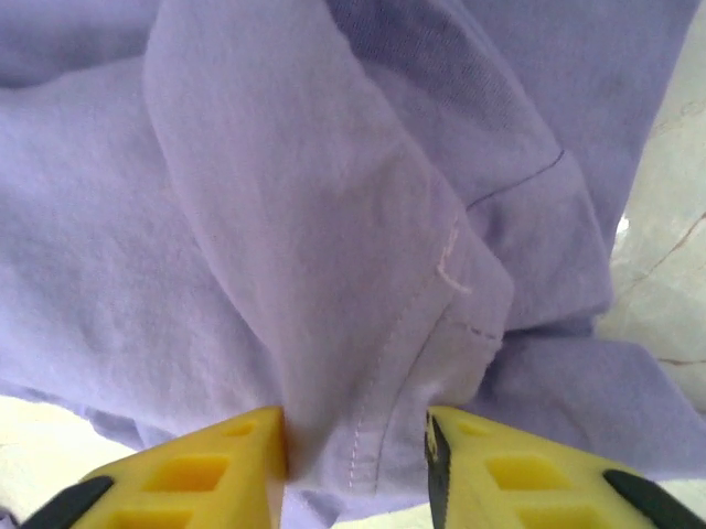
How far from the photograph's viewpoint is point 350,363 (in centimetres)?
8.1

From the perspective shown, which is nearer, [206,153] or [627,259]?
[206,153]

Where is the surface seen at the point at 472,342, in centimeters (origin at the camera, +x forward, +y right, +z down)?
(8.4, 2.4, 1.5)

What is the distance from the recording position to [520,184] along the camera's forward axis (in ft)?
0.287

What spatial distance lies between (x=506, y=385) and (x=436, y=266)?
1.56 inches

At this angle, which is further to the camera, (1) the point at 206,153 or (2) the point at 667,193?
(2) the point at 667,193

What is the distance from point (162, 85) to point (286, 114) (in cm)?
2.2

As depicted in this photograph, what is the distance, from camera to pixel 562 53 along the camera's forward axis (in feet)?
0.284

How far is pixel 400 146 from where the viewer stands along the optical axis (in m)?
0.074

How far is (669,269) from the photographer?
10.4 centimetres

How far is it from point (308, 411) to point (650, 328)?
9.2cm

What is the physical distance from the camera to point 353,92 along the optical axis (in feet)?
0.231

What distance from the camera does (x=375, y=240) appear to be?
3.00 inches

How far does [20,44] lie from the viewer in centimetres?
9.5

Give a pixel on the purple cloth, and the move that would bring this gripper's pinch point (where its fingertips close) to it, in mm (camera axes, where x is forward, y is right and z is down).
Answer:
(331, 220), offset (-19, -4, -43)

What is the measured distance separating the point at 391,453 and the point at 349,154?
60 mm

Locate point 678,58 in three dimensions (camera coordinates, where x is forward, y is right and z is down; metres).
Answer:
(0.086, 0.066, -0.041)

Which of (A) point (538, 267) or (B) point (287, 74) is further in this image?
(A) point (538, 267)
